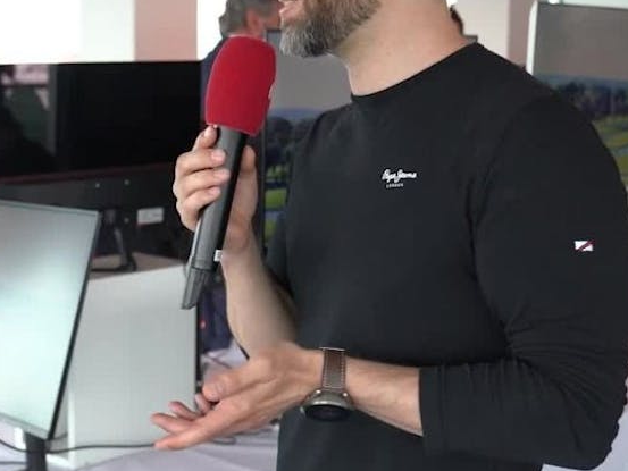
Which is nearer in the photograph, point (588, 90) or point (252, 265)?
point (252, 265)

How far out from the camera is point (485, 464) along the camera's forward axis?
1.26m

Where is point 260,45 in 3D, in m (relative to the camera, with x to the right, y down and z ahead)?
(-0.06, -0.22, 1.39)

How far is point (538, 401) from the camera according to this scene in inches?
43.1

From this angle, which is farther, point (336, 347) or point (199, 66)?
point (199, 66)

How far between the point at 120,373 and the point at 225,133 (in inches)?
36.8

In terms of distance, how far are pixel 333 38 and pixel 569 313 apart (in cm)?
38

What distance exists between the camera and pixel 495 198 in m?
1.14

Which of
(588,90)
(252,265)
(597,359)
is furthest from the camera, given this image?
(588,90)

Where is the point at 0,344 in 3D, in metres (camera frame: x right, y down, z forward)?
(-0.49, 0.17, 1.80)

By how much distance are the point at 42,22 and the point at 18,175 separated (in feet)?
22.8

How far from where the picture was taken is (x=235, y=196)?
1.31 m

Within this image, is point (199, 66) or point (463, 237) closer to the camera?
point (463, 237)

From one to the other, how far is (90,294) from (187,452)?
1.37 feet

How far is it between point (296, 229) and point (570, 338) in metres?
0.36

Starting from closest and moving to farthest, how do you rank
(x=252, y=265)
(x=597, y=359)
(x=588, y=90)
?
1. (x=597, y=359)
2. (x=252, y=265)
3. (x=588, y=90)

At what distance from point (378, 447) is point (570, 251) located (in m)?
0.31

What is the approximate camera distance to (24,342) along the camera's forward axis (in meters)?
1.77

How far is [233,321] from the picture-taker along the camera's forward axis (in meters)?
1.44

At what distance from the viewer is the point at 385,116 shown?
1.26 m

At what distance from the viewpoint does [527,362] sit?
3.66 ft

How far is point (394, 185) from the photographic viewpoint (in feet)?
3.98

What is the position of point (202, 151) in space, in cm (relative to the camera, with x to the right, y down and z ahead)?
(-11, -9, 121)
